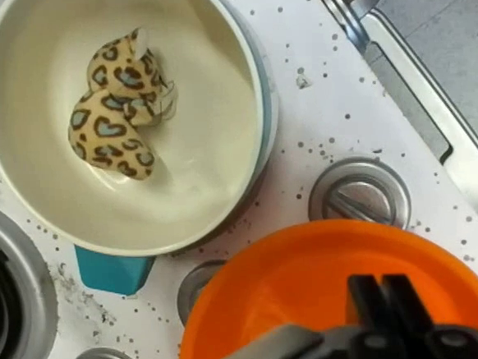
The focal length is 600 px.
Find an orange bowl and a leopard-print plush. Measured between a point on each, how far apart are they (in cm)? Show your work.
Orange bowl: at (270, 295), depth ≈ 32.7 cm
Leopard-print plush: at (117, 111), depth ≈ 27.3 cm
Difference in the image plane ≈ 11.1 cm
Depth difference = 32.7 - 27.3 = 5.4 cm
Distance = √(difference in the image plane² + depth difference²) = √(11.1² + 5.4²) = 12.3 cm
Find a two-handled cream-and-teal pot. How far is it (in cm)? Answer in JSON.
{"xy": [195, 173], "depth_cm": 30.8}
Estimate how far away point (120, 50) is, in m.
0.270
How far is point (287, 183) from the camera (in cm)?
33.0
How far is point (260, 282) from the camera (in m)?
0.320
